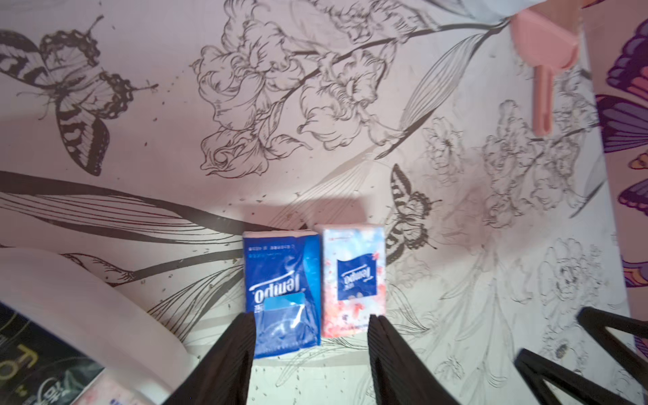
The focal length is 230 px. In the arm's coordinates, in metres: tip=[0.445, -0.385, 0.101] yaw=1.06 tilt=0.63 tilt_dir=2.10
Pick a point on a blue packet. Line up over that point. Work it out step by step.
Blue packet: at (282, 253)
Where the gripper would land: (286, 290)
Error right in the picture ≈ -0.003 m
Error up in the picture ≈ 0.021 m
Picture right, in the arm's axes = (cos(yaw), sin(yaw)) = (cos(1.06), sin(1.06)) = (0.489, 0.872)
Picture up, in the arm's axes = (-sin(yaw), cos(yaw)) = (-0.872, 0.489)
Move = error right × picture right + error up × picture up = -0.003 × (0.489, 0.872) + 0.021 × (-0.872, 0.489) = (-0.020, 0.008) m
Goal = tip + move = (0.445, -0.385) + (-0.020, 0.008) = (0.425, -0.377) m
Distance to move = √((-0.020)² + 0.008²) = 0.022 m
Lined up before moving (within 0.02 m)? 0.022 ≥ 0.02, so no
